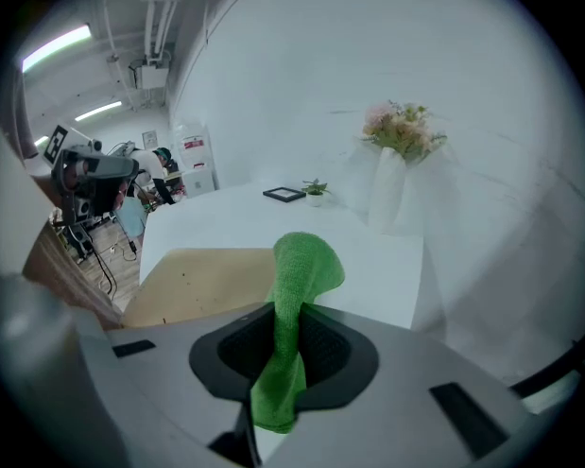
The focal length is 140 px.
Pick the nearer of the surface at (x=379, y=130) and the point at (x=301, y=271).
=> point at (x=301, y=271)
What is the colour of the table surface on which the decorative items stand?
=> White
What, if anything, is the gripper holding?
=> A green cloth
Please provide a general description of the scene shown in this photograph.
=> The photograph shows a white table against a pale wall, with a tall white vase of flowers, a small potted plant and a dark-framed flat object on it. In the foreground, a gripper with dark fingers holds a piece of green fabric near a tan board. Further back on the left, robotic equipment, cables and a person can be seen in a room with bright ceiling lights.
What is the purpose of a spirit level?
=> A spirit level is used to check whether a surface is perfectly horizontal or vertical.
